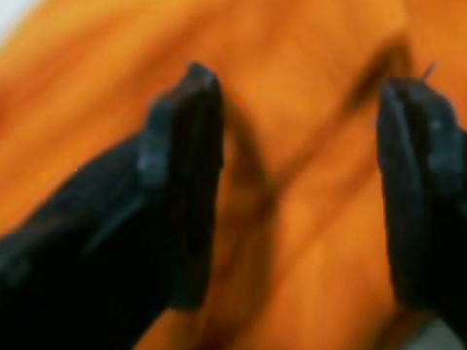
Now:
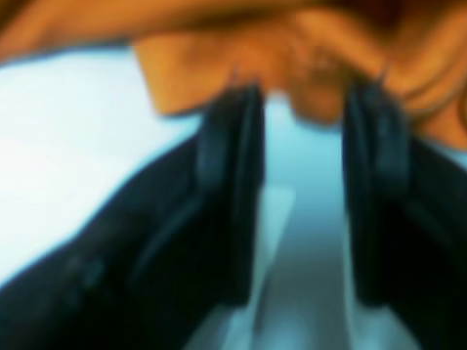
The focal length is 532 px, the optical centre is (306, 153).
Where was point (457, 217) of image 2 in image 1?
on the gripper
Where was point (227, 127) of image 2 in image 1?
on the gripper
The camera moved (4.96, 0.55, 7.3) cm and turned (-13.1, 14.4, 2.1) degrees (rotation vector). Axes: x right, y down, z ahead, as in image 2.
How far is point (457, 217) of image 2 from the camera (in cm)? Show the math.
In image 1: it moves with the camera, so can't triangulate
Estimated depth ≈ 7.4 cm
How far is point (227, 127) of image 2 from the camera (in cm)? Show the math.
In image 1: it moves with the camera, so can't triangulate
Estimated depth ≈ 8.6 cm
